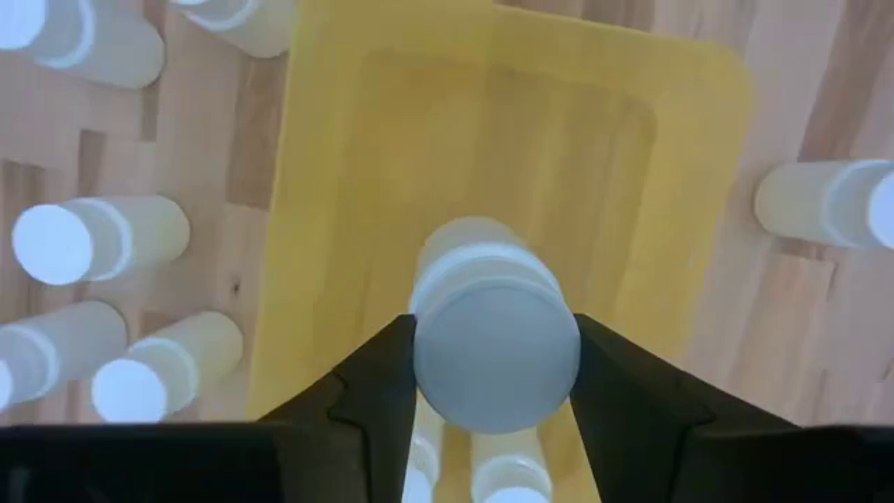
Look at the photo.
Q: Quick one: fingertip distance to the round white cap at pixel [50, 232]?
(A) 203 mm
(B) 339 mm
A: A
